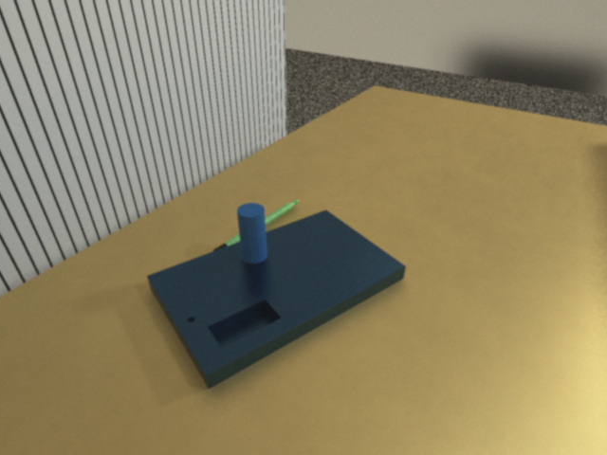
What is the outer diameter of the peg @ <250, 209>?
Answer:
About 2.6 centimeters
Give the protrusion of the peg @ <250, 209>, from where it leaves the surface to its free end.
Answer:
About 5.5 centimeters
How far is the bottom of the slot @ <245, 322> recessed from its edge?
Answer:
About 1.4 centimeters
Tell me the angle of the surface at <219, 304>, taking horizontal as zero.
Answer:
About 0°
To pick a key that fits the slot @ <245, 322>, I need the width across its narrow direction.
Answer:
About 2.7 centimeters
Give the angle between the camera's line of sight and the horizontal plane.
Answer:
About 34°
